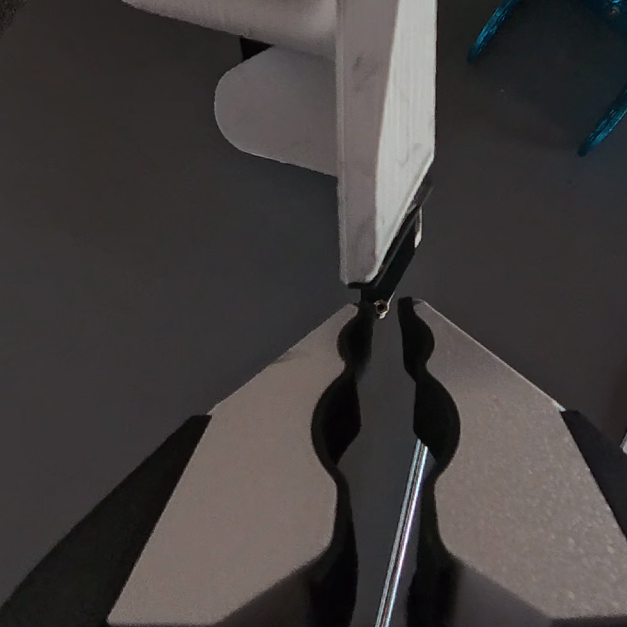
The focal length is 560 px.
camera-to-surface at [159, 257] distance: 18.6 cm
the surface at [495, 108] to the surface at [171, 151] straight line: 11.7 cm
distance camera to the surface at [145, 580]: 7.0 cm
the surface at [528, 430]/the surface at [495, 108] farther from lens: the surface at [495, 108]
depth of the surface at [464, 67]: 21.0 cm
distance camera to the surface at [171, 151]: 19.4 cm
